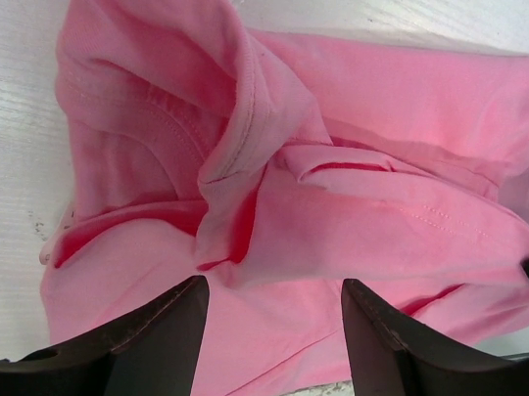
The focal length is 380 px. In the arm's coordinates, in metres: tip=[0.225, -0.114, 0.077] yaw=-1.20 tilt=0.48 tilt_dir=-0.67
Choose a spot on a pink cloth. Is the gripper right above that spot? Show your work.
Pink cloth: at (276, 165)
Where the gripper would land: (255, 252)
Offset right in the image ≈ 0.018 m
Offset up in the image ≈ 0.029 m
Image right, in the arm's axes = (cos(yaw), sin(yaw)) = (cos(-1.20), sin(-1.20)) = (0.362, -0.932)
Image up, in the arm's axes = (-sin(yaw), cos(yaw)) = (0.932, 0.362)
Move = offset right × image right + offset up × image up = 0.018 × (0.362, -0.932) + 0.029 × (0.932, 0.362) = (0.034, -0.006) m
Target = tip + move = (0.225, -0.114) + (0.034, -0.006) = (0.259, -0.120) m
Length of the move = √(0.034² + (-0.006)²) = 0.035 m
Lined up (within 0.02 m)? 0.035 ≥ 0.02, so no
